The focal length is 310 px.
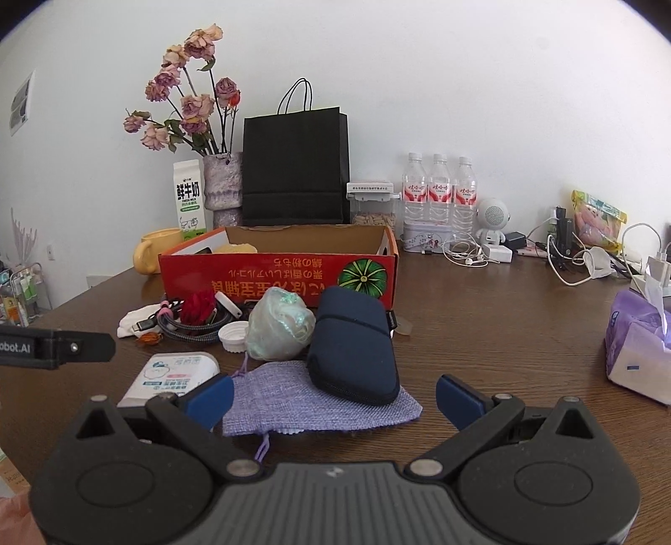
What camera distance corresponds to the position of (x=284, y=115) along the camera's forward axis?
25.16 inches

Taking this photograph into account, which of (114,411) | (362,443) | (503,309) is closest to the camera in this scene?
(114,411)

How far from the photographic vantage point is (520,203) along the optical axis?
0.687 metres

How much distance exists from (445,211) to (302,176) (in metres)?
0.348

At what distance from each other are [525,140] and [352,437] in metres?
0.819

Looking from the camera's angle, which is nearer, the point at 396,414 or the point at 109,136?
the point at 396,414

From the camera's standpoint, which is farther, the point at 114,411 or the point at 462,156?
the point at 462,156

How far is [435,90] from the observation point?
0.626 meters

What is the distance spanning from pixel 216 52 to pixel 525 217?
40.31 inches

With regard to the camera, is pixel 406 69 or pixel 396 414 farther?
pixel 406 69

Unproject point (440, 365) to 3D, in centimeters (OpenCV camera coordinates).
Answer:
(9.8, 5.9, 27.9)

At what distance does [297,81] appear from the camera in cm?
67.2

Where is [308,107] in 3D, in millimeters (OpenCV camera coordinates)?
(-71, -510, 697)

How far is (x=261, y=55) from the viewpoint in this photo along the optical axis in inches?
26.04

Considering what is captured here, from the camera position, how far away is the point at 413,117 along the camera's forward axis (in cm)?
66.9

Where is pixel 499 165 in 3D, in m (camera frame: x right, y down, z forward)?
(0.417, -0.351, 0.665)

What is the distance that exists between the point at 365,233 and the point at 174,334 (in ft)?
1.280

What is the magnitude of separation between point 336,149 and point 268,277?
40.7 cm

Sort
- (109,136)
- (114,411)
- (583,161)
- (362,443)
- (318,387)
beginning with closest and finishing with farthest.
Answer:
(114,411)
(362,443)
(318,387)
(583,161)
(109,136)

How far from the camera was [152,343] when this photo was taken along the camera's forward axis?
306mm

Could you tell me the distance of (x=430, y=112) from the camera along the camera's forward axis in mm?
653

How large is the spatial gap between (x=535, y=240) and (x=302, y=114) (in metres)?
0.671

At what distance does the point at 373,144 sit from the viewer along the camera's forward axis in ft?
2.354
